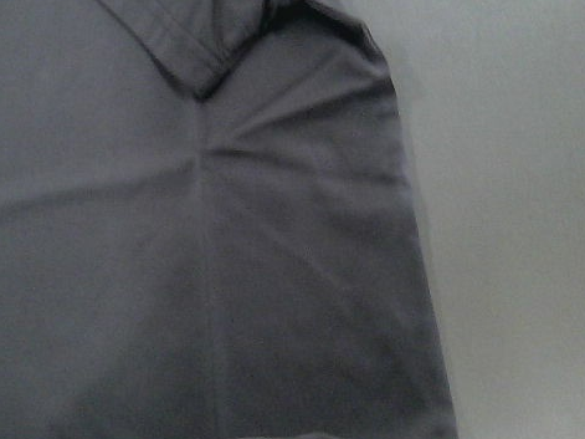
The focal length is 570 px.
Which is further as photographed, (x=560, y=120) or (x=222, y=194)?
(x=222, y=194)

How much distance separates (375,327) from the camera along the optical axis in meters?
0.288

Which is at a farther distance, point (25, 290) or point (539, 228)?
point (25, 290)

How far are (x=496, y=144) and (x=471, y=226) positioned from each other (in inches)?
1.60

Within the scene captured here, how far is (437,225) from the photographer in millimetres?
284

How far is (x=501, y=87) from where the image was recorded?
0.919 feet

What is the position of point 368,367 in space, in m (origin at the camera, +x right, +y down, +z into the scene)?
(0.037, 0.073, 0.287)

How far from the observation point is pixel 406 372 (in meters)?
0.284

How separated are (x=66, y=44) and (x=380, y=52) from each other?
7.07 inches

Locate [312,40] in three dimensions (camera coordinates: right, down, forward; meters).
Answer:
(0.010, -0.093, 0.298)

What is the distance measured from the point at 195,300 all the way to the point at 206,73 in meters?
0.122

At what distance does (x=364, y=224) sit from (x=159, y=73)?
0.456 feet

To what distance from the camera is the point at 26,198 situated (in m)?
0.328

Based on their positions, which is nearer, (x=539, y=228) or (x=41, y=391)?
(x=539, y=228)

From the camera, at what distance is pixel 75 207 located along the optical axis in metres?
0.322

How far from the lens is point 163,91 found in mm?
312

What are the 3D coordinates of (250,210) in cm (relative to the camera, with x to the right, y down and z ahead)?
(-2.2, -0.5, 30.3)

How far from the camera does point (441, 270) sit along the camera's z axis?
0.283 metres

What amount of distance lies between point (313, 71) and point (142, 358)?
17.9 centimetres

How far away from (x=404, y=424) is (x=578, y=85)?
0.588 feet

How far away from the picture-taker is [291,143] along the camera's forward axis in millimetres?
300
